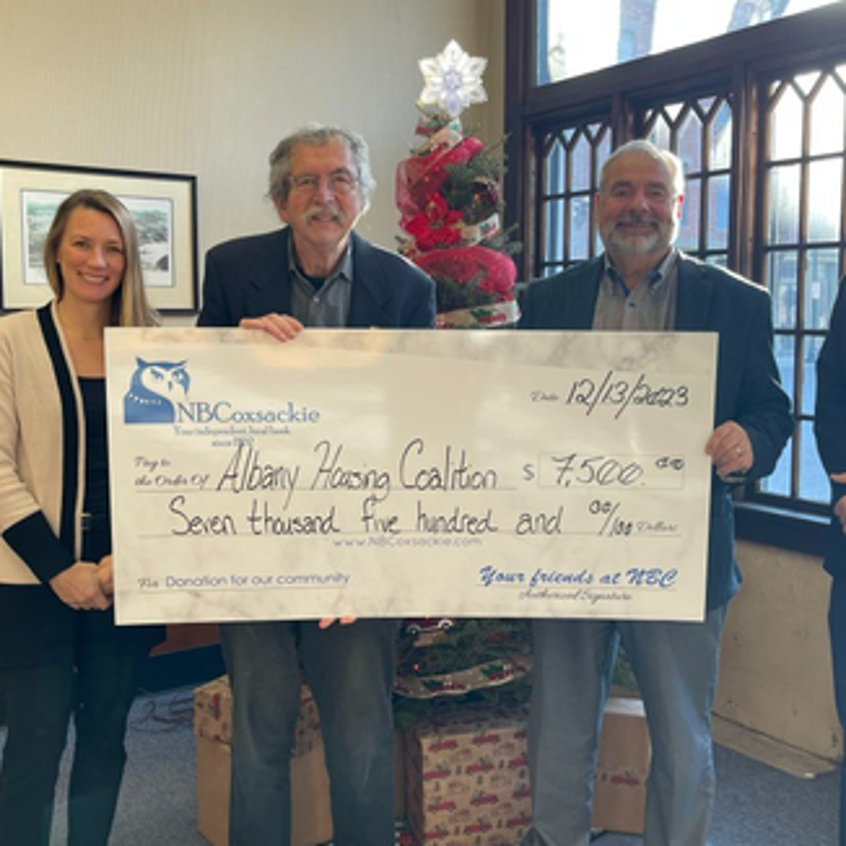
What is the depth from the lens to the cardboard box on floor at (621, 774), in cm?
245.9
